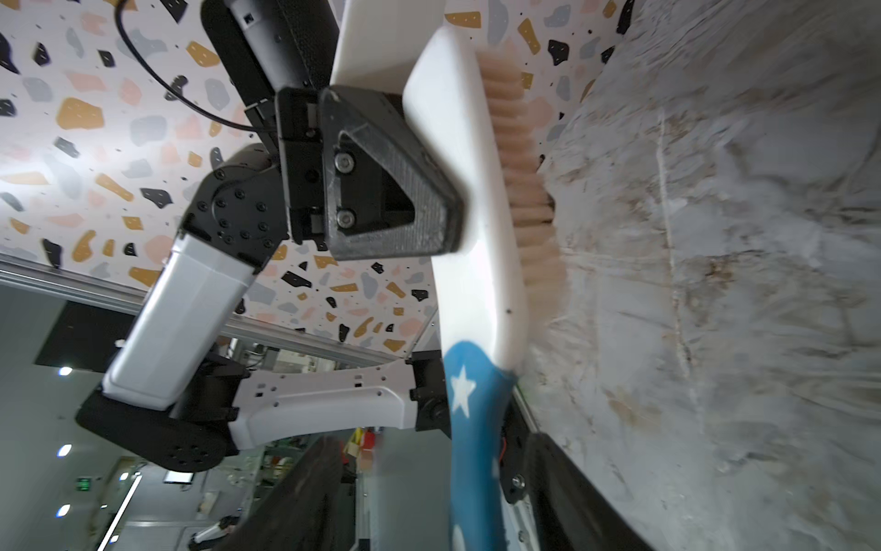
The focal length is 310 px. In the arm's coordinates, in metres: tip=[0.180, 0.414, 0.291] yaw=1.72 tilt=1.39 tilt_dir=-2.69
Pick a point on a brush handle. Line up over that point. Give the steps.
Brush handle: pixel (478, 383)
Where the gripper would land: (792, 525)
Error right in the picture ≈ 0.030 m (measured parallel to the ground, though from here the point appears left of the landing spot)
Error up in the picture ≈ 0.007 m
Picture right, in the arm's axes = (cos(yaw), sin(yaw)) = (cos(1.72), sin(1.72)) = (-0.149, 0.989)
Picture up, in the arm's axes = (-sin(yaw), cos(yaw)) = (-0.989, -0.149)
Move = error right · picture right + error up · picture up = 0.030 · (-0.149, 0.989) + 0.007 · (-0.989, -0.149) = (-0.011, 0.029) m
New position = tip + move = (0.180, 0.414) + (-0.011, 0.029) = (0.169, 0.443) m
Length of the move = √((-0.011)² + 0.029²) = 0.031 m
Already lined up (within 0.02 m)? 0.031 ≥ 0.02, so no
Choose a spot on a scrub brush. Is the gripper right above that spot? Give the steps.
Scrub brush: pixel (500, 280)
Where the gripper would land: (792, 525)
Error right in the picture ≈ 0.049 m (measured parallel to the ground, though from here the point appears left of the landing spot)
Error up in the picture ≈ 0.022 m
Picture right, in the arm's axes = (cos(yaw), sin(yaw)) = (cos(1.72), sin(1.72)) = (-0.149, 0.989)
Picture up, in the arm's axes = (-sin(yaw), cos(yaw)) = (-0.989, -0.149)
Move = error right · picture right + error up · picture up = 0.049 · (-0.149, 0.989) + 0.022 · (-0.989, -0.149) = (-0.029, 0.045) m
New position = tip + move = (0.180, 0.414) + (-0.029, 0.045) = (0.151, 0.459) m
Length of the move = √((-0.029)² + 0.045²) = 0.054 m
Lined up (within 0.02 m)? 0.054 ≥ 0.02, so no
